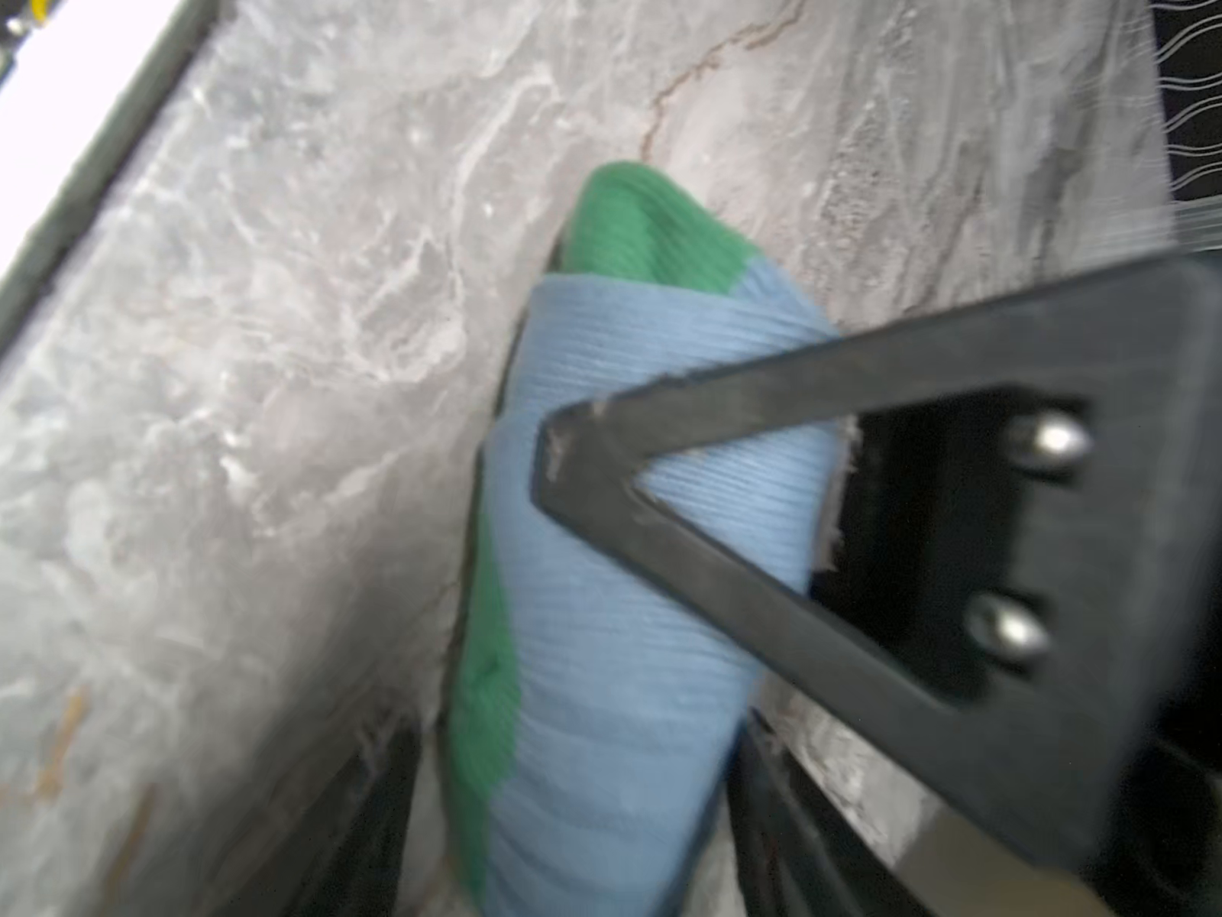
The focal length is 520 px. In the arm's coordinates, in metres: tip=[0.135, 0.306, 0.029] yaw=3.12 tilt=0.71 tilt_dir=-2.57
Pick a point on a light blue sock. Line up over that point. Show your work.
Light blue sock: pixel (622, 697)
Going straight down, the gripper lands at: (562, 741)
Offset right in the picture ~ 0.000 m
Offset up in the picture ~ 0.016 m
Picture right, in the arm's axes = (cos(yaw), sin(yaw)) = (cos(3.12), sin(3.12)) = (-1.000, 0.022)
Picture up, in the arm's axes = (-sin(yaw), cos(yaw)) = (-0.022, -1.000)
Move = offset right * picture right + offset up * picture up = 0.000 * (-1.000, 0.022) + 0.016 * (-0.022, -1.000) = (0.000, -0.016) m
Target = tip + move = (0.135, 0.306) + (0.000, -0.016) = (0.135, 0.290) m
Distance to move = sqrt(0.000**2 + (-0.016)**2) = 0.016 m
Lined up before moving (within 0.02 m)? 0.016 < 0.02, so yes
